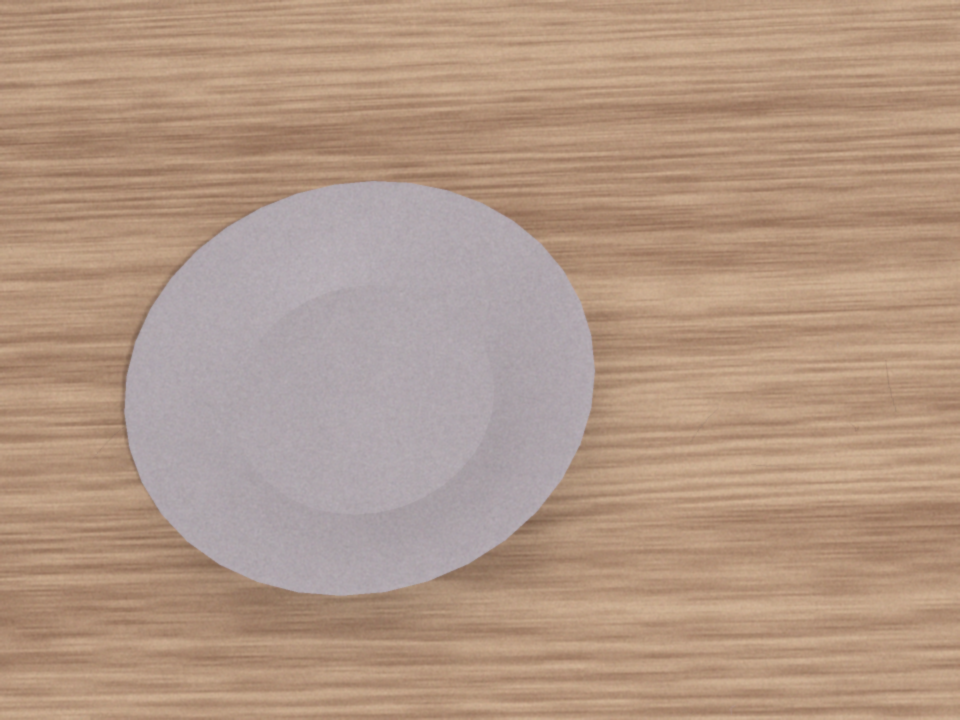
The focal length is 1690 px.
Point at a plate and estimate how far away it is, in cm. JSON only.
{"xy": [359, 388], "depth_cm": 62.0}
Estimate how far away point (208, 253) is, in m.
0.637
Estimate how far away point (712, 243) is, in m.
0.644
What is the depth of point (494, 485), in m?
0.587
